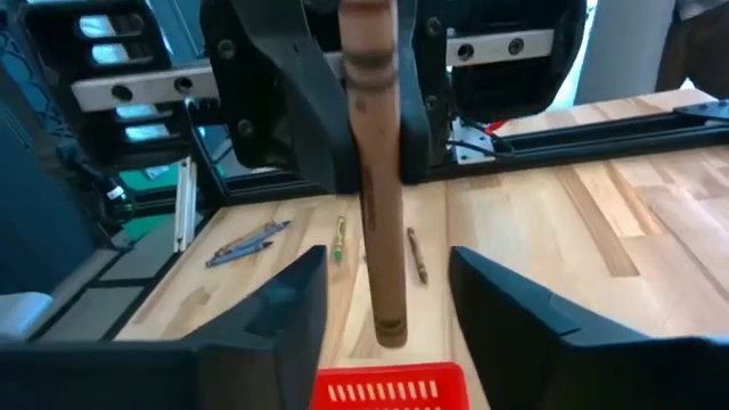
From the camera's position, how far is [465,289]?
0.307 feet

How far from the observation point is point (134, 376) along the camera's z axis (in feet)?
0.111

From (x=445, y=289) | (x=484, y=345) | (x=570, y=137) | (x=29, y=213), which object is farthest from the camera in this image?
(x=29, y=213)

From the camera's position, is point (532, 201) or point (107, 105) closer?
point (107, 105)

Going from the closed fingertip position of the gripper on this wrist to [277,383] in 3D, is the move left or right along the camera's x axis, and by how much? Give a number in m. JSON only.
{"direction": "left", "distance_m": 0.023}

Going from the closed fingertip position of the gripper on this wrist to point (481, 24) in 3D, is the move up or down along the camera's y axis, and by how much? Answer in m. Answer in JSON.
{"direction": "up", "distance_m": 0.085}

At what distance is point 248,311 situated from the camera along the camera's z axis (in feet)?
0.217

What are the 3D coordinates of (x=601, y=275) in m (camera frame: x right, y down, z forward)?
(0.217, 0.064, 0.330)

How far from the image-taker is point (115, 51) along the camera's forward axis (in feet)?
0.410

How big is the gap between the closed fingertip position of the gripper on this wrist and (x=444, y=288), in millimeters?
271

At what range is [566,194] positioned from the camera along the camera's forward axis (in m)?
0.436

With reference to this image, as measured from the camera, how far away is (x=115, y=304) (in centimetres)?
180.1

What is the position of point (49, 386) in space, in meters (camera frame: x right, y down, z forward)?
(-0.029, 0.017, 0.034)

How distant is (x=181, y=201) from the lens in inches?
21.93

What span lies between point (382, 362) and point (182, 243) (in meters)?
0.372

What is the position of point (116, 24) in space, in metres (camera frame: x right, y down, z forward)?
(-0.081, -0.060, 0.122)

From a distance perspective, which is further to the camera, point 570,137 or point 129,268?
point 129,268

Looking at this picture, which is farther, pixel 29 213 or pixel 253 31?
pixel 29 213

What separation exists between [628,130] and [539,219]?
22.3cm

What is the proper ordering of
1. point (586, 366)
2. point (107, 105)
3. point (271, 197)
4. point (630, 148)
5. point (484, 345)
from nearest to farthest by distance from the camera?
point (586, 366) < point (484, 345) < point (107, 105) < point (630, 148) < point (271, 197)

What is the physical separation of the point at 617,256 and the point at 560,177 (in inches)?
5.92

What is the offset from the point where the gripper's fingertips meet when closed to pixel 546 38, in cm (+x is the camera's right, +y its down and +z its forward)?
(5.6, -7.8, 2.3)

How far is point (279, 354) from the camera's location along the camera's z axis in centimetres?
5.8

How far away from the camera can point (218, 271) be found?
47.8 centimetres

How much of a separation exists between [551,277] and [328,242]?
255 mm

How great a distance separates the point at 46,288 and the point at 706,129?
277.3 centimetres

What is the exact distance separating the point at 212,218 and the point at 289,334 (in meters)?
0.587
